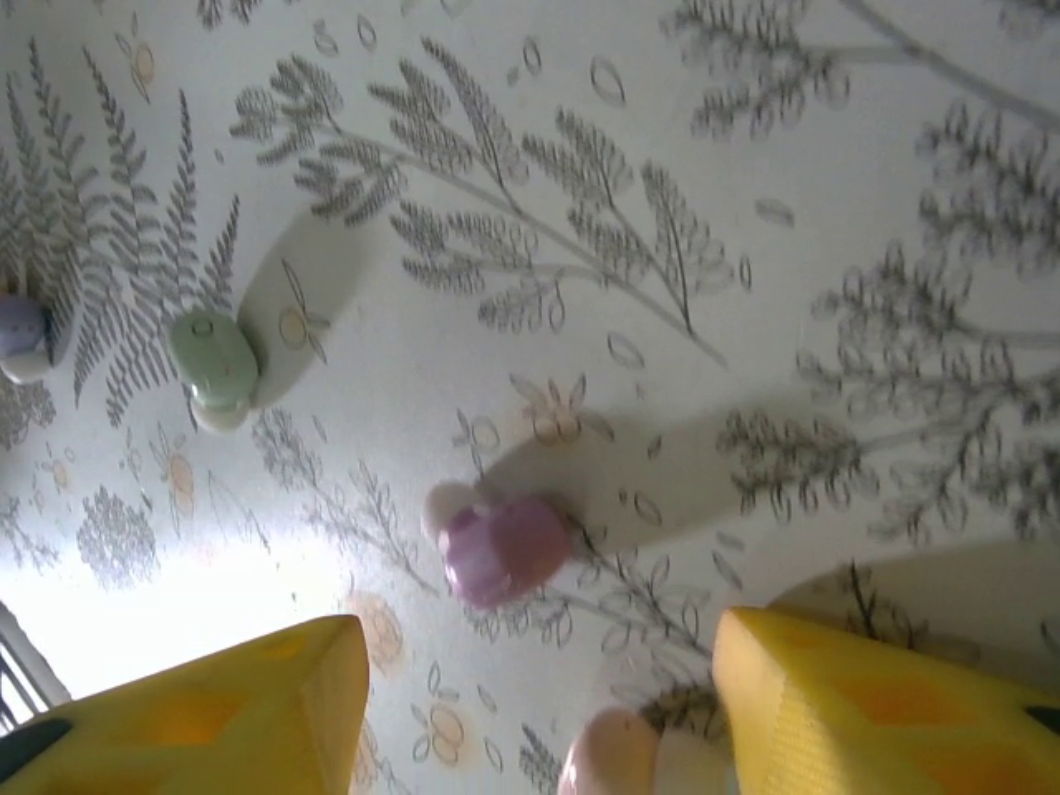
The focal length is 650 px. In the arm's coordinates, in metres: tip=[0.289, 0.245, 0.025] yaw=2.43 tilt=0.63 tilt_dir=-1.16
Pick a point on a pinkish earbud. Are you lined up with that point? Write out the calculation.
Pinkish earbud: pixel (611, 759)
Going straight down, the gripper lands at: (591, 601)
Error right in the picture ≈ 0.009 m
Error up in the picture ≈ -0.019 m
Picture right, in the arm's axes = (cos(yaw), sin(yaw)) = (cos(2.43), sin(2.43)) = (-0.757, 0.653)
Picture up, in the arm's axes = (-sin(yaw), cos(yaw)) = (-0.653, -0.757)
Move = error right × picture right + error up × picture up = 0.009 × (-0.757, 0.653) + (-0.019) × (-0.653, -0.757) = (0.006, 0.020) m
Goal = tip + move = (0.289, 0.245) + (0.006, 0.020) = (0.295, 0.265) m
Distance to move = √(0.006² + 0.020²) = 0.021 m
Lined up (within 0.02 m)? 0.021 ≥ 0.02, so no
